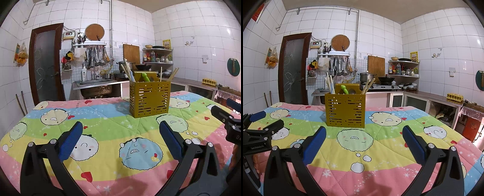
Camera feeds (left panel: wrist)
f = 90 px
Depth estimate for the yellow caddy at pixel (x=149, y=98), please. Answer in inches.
12.7 in
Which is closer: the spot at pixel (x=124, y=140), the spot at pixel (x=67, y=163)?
The spot at pixel (x=67, y=163)
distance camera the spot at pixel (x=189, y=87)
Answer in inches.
47.5 in
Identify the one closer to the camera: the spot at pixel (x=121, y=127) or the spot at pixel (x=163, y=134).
The spot at pixel (x=163, y=134)
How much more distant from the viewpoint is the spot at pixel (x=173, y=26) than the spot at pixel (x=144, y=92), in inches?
47.1 in
